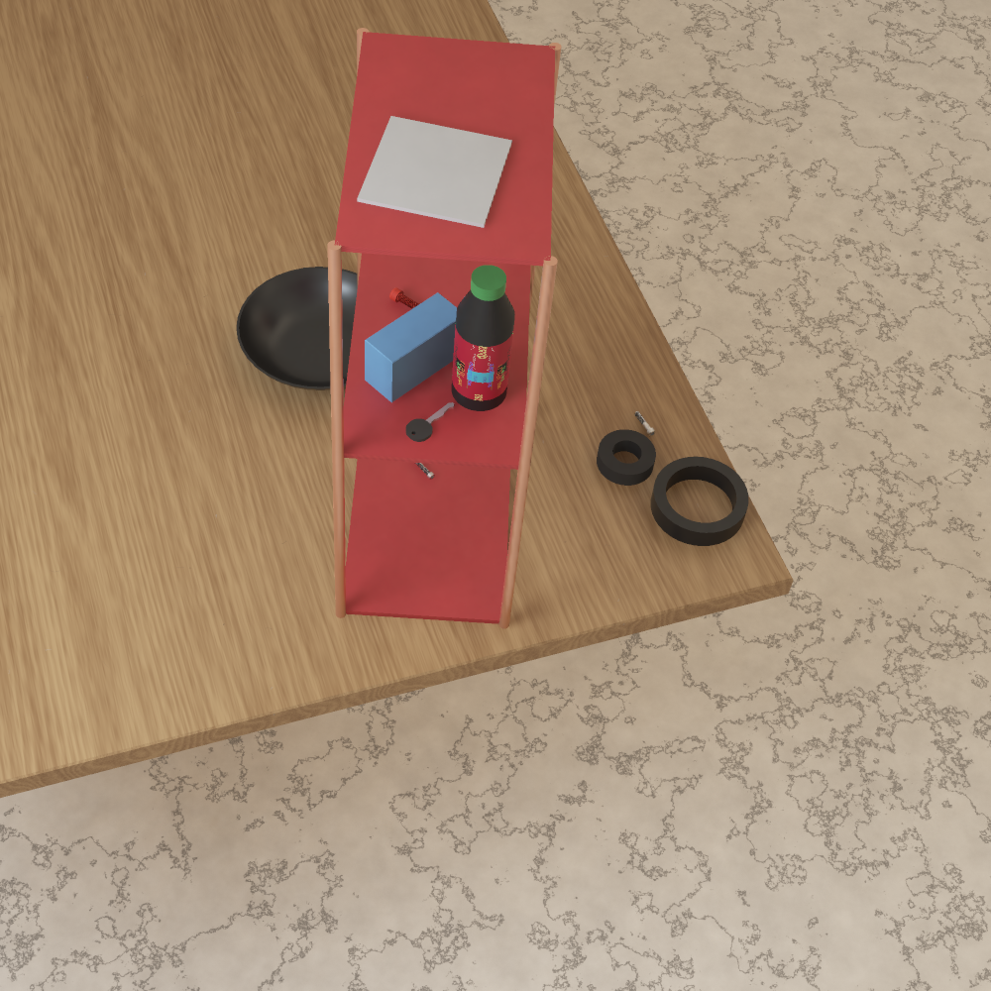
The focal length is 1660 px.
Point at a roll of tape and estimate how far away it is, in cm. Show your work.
Position in the image: (706, 474)
Edges: (653, 489), (746, 513)
Size in the image = √((746 - 653)² + (513 - 489)²) = 96 px
Real size ≈ 10.0 cm
Distance from the camera = focal length · real size / size in the image = 1660 · 10.0 / 96 = 172.9 cm
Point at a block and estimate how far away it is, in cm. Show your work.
Position in the image: (411, 348)
Edges: (365, 380), (455, 318)
Size in the image = √((455 - 365)² + (380 - 318)²) = 109 px
Real size ≈ 10.0 cm
Distance from the camera = focal length · real size / size in the image = 1660 · 10.0 / 109 = 152.3 cm
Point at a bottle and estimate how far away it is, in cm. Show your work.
Position in the image: (483, 342)
Edges: (455, 335), (511, 340)
Size in the image = √((511 - 455)² + (340 - 335)²) = 56 px
Real size ≈ 4.9 cm
Distance from the camera = focal length · real size / size in the image = 1660 · 4.9 / 56 = 145.3 cm
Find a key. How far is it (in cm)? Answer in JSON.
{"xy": [425, 426], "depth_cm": 149.1}
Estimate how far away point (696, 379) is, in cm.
309.6
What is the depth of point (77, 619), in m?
1.654
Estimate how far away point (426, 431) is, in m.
1.487
